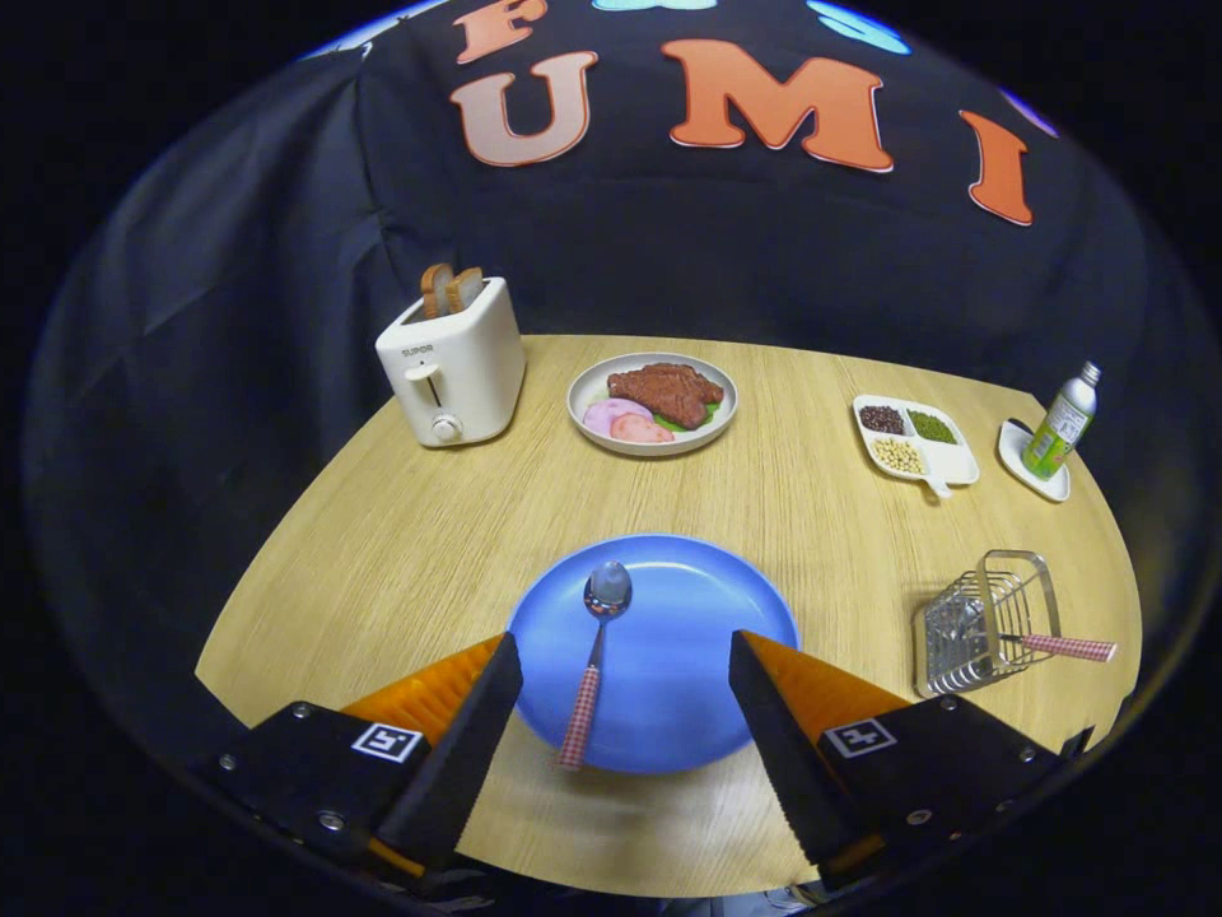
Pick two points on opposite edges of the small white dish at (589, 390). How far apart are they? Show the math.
Physical size ≈ 19.9 cm
Edges: (567, 404), (736, 404)
Size in the image = 736 - 567 = 169 px
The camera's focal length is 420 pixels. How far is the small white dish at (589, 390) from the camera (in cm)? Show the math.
Distance = focal length × physical size / size in the image = 420 × 19.9 / 169 = 49.5 cm
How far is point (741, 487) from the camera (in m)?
0.388
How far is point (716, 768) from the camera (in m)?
0.199
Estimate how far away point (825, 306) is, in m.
0.575
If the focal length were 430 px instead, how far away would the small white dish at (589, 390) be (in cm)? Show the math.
Distance = focal length × physical size / size in the image = 430 × 19.9 / 169 = 50.6 cm
